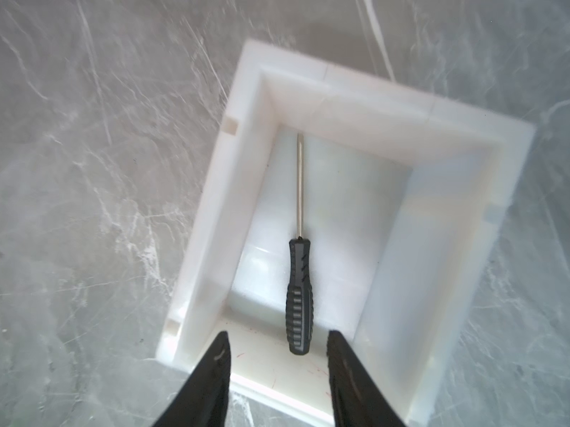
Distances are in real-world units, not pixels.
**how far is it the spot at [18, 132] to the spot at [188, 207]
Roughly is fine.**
17 centimetres

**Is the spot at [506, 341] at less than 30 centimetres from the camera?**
yes

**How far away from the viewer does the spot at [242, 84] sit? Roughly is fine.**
11 centimetres

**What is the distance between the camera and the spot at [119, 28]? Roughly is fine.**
19 centimetres

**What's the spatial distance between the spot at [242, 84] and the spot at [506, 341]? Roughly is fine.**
24 centimetres

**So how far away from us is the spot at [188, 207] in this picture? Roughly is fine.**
19 centimetres

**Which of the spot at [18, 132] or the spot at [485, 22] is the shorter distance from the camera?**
the spot at [485, 22]

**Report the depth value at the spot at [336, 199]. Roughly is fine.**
18 centimetres

